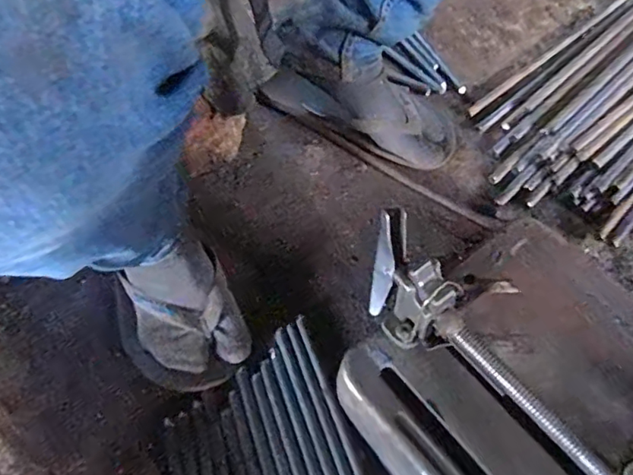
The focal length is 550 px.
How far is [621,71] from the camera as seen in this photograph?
729mm

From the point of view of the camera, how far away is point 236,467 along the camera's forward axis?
19.37 inches

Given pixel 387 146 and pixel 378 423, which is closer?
pixel 378 423

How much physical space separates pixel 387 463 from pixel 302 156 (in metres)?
0.37

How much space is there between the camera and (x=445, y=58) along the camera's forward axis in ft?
2.49

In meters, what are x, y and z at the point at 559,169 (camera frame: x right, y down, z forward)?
(0.291, -0.081, 0.641)

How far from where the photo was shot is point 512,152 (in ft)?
2.19

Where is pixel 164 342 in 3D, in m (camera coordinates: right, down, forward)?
(-0.143, 0.099, 0.531)

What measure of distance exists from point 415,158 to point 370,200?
0.07 m

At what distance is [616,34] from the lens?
0.77 meters

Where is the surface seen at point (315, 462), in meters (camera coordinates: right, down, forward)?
(0.001, 0.196, 0.493)

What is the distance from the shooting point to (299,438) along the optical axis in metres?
0.50

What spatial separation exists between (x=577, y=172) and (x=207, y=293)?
444 mm

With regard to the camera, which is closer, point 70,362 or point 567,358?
point 567,358

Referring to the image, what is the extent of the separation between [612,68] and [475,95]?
0.647 ft

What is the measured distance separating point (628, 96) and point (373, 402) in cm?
53.4

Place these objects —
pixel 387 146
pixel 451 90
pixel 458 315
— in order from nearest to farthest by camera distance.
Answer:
1. pixel 458 315
2. pixel 387 146
3. pixel 451 90

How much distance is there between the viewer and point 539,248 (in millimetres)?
524

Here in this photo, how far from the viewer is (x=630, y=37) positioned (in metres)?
0.77

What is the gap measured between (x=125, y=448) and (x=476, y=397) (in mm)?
313

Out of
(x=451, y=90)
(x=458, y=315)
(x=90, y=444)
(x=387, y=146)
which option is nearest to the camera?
(x=458, y=315)

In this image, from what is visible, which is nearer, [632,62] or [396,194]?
[396,194]

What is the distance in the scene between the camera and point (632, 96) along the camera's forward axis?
690mm
